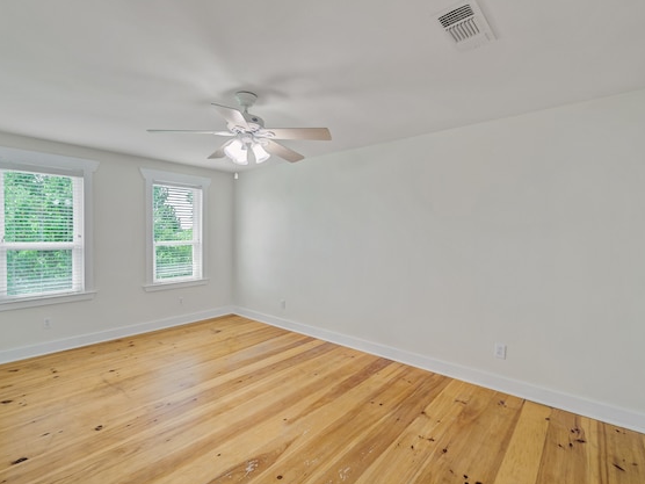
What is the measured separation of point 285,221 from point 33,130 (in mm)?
2946

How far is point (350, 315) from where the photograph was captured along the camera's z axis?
13.2 feet

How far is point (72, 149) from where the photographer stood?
3.74 meters

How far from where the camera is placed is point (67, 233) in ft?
12.4

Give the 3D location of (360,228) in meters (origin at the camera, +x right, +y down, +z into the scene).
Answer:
(0.46, -0.18, 3.88)

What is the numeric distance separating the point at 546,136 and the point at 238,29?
8.27ft

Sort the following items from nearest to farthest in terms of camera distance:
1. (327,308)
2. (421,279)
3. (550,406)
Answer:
(550,406), (421,279), (327,308)

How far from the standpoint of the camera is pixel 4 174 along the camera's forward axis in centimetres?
335

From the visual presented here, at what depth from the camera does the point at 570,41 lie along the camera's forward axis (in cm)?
170

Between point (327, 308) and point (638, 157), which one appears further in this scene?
point (327, 308)

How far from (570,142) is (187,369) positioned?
402cm

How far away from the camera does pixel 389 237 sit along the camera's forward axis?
3.63 meters

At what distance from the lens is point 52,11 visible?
1476 mm

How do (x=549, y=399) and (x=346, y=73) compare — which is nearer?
(x=346, y=73)

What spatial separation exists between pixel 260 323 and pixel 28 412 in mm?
2788

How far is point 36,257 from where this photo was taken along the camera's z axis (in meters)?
3.59

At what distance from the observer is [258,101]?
2.45 metres

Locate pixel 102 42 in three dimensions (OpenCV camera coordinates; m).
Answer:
(-1.21, -1.10, 1.72)

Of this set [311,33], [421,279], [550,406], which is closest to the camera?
[311,33]

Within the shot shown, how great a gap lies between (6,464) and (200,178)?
12.5 ft

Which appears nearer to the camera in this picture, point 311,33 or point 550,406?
point 311,33

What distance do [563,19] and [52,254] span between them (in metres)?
4.96

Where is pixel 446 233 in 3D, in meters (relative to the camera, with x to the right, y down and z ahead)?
(1.24, -0.09, 3.20)
